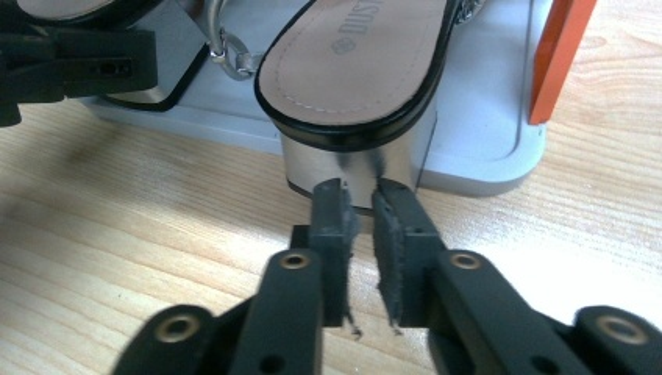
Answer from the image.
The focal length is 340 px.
<question>From where this photo was taken, how far away is point <83, 172>? A rough figure will do.</question>
<answer>18 centimetres.</answer>
<question>hey which is further back, point <121, 22> or point <528, 36></question>
<answer>Point <528, 36>.</answer>
<question>Point <35, 25> is how far from point <175, 185>? A rough figure will do.</question>
<answer>8 centimetres.</answer>
<question>the depth at point <175, 185>? A rough figure will do.</question>
<answer>16 centimetres.</answer>
<question>Which of the two, point <161, 152> or point <35, 25>, is further from the camera?</question>
<answer>Point <161, 152>.</answer>
<question>So how far is point <161, 152> from point <121, 22>? A rough figure will do.</question>
<answer>6 centimetres.</answer>
